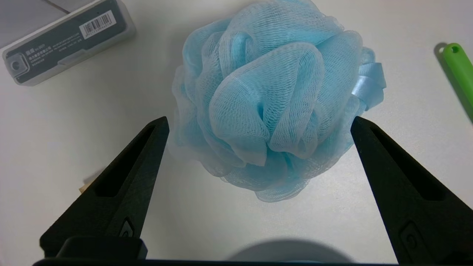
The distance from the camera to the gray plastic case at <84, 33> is 0.225 m.
